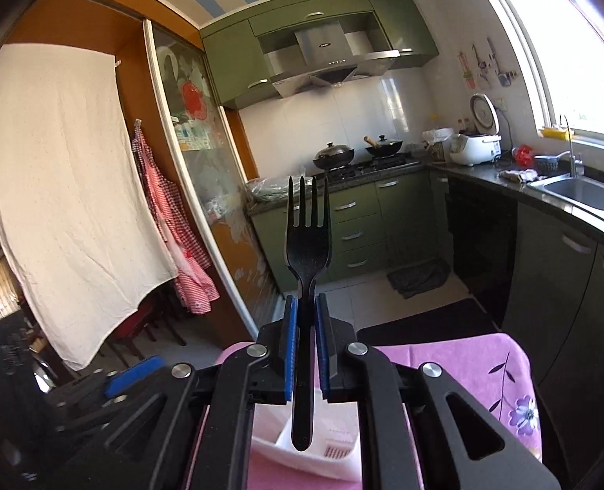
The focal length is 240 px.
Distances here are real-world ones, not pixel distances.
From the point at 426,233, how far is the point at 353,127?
105.5 centimetres

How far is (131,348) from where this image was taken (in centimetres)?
126.0

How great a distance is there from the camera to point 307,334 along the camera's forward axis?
0.354 feet

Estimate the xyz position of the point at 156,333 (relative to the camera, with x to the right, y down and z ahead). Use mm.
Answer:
(-1409, 858, 1929)

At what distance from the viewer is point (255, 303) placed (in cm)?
147.6

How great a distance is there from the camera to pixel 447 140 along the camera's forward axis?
1.176 meters

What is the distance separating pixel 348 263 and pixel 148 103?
166.1cm

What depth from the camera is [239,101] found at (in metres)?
1.619

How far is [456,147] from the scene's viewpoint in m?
1.067

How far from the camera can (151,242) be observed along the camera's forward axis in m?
1.041

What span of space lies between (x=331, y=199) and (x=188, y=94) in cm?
116.1

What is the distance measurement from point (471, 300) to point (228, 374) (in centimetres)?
157.4

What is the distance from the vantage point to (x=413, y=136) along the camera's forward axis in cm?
181.3

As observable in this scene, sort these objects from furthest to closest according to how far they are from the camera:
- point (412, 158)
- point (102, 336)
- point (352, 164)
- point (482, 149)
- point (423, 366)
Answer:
point (352, 164)
point (412, 158)
point (482, 149)
point (102, 336)
point (423, 366)

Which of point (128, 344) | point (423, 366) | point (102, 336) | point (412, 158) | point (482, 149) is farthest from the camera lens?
point (412, 158)

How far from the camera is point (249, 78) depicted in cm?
141.9

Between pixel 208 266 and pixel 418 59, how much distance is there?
2.129 m

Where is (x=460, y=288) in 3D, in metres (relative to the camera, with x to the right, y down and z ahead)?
(1.068, 0.290, 1.355)

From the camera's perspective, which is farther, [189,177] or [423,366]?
[189,177]

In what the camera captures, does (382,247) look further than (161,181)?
Yes

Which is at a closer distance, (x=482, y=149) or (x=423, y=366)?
(x=423, y=366)

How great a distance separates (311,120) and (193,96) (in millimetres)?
1013

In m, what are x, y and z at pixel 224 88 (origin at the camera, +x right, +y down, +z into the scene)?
(-0.575, -1.162, 1.452)
